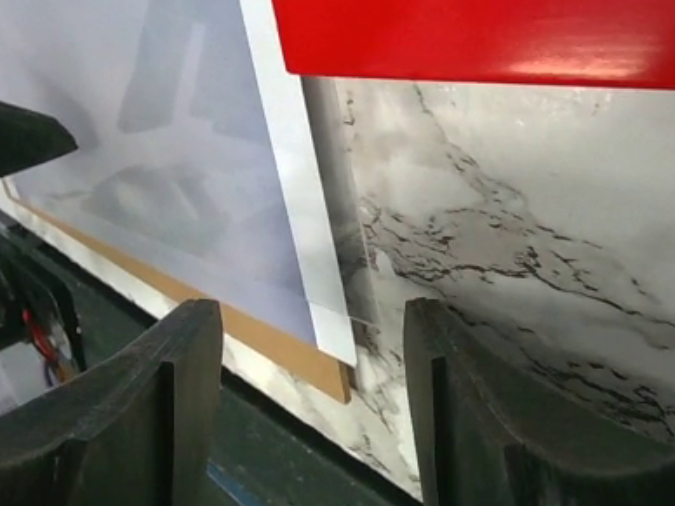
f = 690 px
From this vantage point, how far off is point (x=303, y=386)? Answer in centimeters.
Point (x=303, y=386) sits about 21.4 cm away.

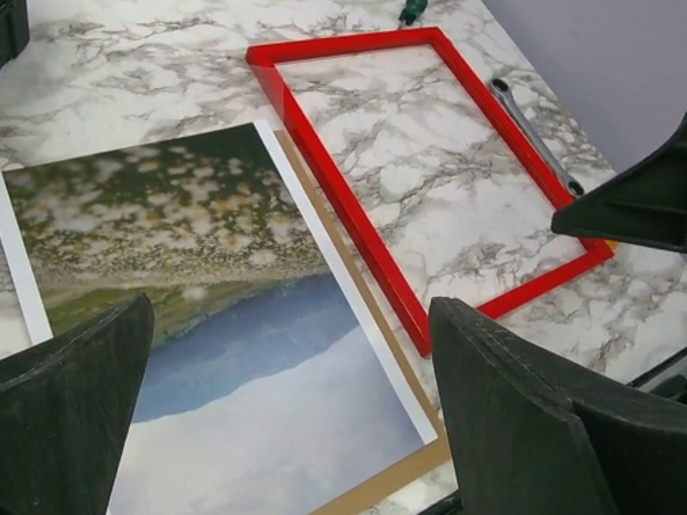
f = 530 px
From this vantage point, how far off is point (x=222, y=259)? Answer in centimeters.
Point (x=222, y=259) sits about 52.1 cm away.

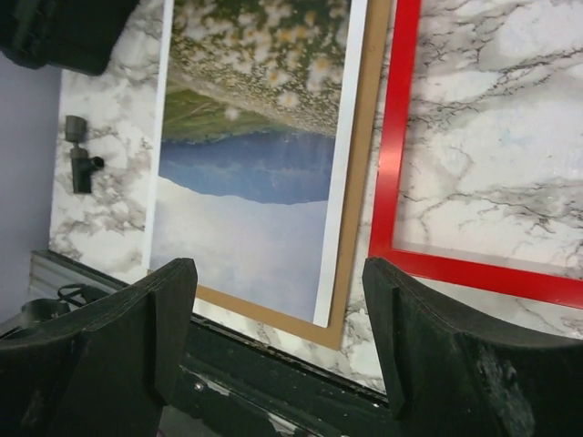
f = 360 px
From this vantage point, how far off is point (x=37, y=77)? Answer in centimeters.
Point (x=37, y=77) sits about 64.0 cm away.

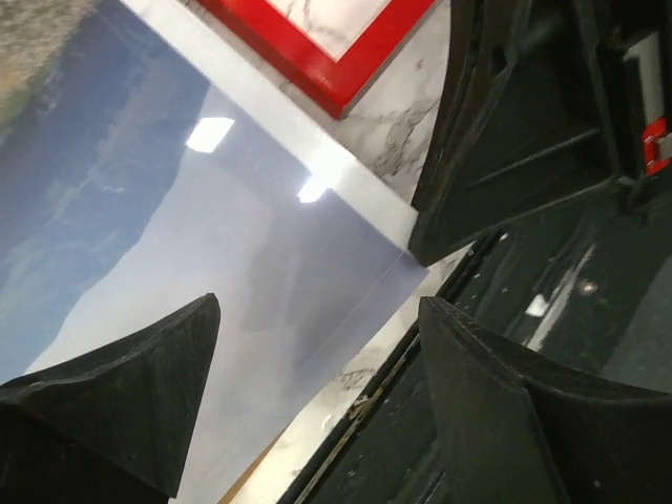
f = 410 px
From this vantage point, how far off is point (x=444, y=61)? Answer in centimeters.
Point (x=444, y=61) sits about 28.2 cm away.

